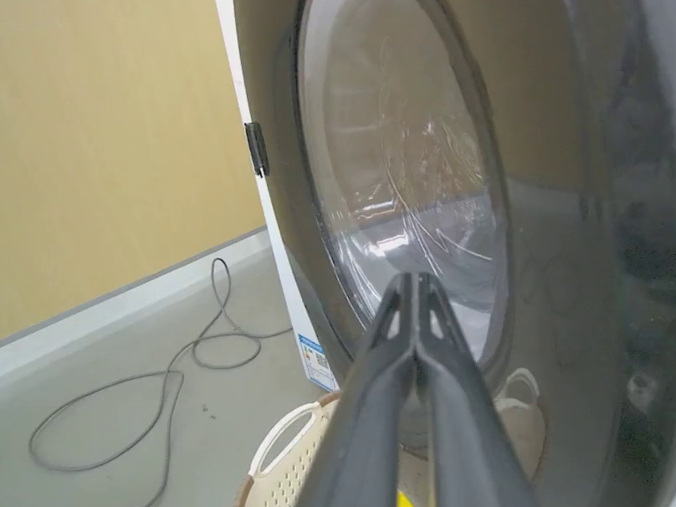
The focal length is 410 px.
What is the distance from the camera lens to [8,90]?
0.855m

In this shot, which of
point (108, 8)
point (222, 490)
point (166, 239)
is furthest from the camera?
point (166, 239)

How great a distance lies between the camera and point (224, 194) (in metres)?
1.203

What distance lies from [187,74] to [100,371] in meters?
0.704

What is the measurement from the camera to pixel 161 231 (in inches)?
44.04

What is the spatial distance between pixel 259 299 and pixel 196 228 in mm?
262

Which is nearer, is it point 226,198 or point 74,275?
point 74,275

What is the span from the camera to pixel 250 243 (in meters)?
1.316

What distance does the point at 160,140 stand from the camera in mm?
1051

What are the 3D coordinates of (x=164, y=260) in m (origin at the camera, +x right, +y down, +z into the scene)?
(-0.443, 0.019, 1.146)

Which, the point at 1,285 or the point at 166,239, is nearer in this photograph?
the point at 1,285

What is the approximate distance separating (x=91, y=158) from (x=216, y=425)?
2.085 feet

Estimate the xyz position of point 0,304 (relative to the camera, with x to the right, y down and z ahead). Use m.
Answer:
(-0.697, 0.106, 0.948)

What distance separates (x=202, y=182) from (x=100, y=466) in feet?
2.249

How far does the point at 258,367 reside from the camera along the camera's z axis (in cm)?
88.7

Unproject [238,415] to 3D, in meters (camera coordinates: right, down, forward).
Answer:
(-0.179, 0.297, 0.782)

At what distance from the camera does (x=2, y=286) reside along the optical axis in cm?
94.0

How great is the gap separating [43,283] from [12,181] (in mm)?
224

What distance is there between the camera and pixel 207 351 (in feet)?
3.157

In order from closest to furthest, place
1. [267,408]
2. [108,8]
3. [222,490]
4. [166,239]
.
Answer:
[222,490] → [267,408] → [108,8] → [166,239]

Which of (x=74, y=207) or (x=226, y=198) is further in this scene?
(x=226, y=198)

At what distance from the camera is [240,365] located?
90.2cm

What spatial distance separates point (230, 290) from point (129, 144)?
1.388 ft
